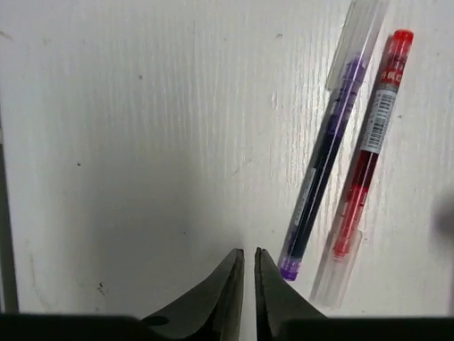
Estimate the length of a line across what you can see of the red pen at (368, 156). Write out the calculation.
Actual size ≈ 14.2 cm
Endpoints: (324, 304), (407, 30)
Size in the image = √((407 − 324)² + (304 − 30)²) = 286 px
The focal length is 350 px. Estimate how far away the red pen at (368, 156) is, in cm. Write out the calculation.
Distance = focal length × actual size ÷ size in the image = 350 × 14.2 ÷ 286 = 17.4 cm
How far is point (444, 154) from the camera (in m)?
0.180
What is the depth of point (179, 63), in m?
0.166
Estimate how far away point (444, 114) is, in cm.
17.6
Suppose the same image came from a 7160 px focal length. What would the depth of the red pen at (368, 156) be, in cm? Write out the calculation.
Distance = focal length × actual size ÷ size in the image = 7160 × 14.2 ÷ 286 = 355.5 cm
